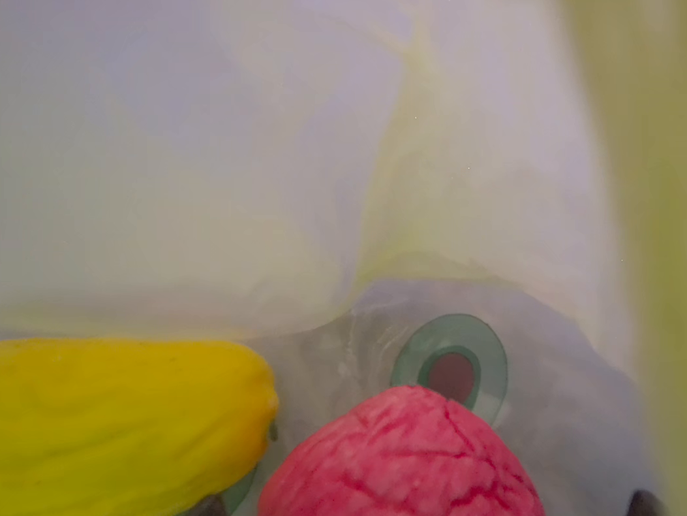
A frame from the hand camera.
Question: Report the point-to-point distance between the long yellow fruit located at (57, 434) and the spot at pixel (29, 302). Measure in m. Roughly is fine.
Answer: Around 0.11 m

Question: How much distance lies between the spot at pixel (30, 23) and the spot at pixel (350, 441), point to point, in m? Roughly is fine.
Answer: Around 0.40 m

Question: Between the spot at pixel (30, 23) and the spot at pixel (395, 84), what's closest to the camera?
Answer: The spot at pixel (395, 84)

